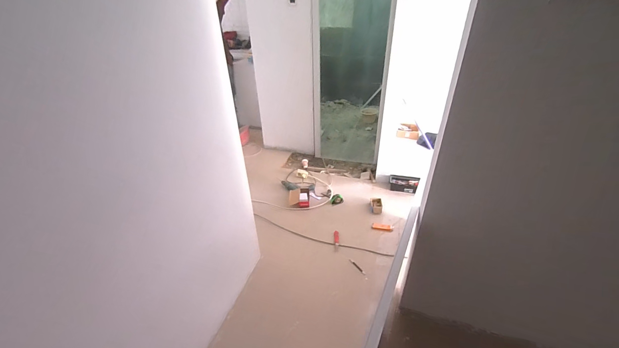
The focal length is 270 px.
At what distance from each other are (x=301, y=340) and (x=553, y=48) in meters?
1.413

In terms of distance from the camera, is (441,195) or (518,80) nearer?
(518,80)

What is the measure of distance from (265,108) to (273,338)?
1649 mm

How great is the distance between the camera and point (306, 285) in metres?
1.458

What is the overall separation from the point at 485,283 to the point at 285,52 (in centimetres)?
188.2

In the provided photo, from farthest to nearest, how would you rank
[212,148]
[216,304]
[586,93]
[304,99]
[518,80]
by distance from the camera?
[304,99]
[216,304]
[212,148]
[518,80]
[586,93]

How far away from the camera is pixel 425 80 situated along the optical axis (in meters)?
1.761

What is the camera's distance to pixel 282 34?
1974mm

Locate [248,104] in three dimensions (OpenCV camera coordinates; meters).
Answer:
(-0.598, -0.685, 2.659)

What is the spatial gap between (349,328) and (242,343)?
1.666 ft

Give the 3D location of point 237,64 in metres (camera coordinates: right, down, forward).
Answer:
(-0.665, -1.010, 2.485)

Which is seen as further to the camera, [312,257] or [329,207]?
[329,207]

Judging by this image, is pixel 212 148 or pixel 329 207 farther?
pixel 329 207

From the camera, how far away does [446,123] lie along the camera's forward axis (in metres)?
0.851

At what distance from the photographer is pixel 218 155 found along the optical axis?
1.128 metres

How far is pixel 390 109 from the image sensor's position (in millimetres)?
1772

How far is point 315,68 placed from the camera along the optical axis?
81.47 inches

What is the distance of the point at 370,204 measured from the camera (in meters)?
1.798

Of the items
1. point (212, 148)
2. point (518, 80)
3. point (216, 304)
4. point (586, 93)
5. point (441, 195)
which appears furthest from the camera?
point (216, 304)

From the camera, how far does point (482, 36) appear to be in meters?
0.712

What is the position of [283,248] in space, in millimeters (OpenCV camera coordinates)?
(-151, 437, 1588)

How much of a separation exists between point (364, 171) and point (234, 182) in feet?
3.931

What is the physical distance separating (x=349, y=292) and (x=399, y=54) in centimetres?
140.5
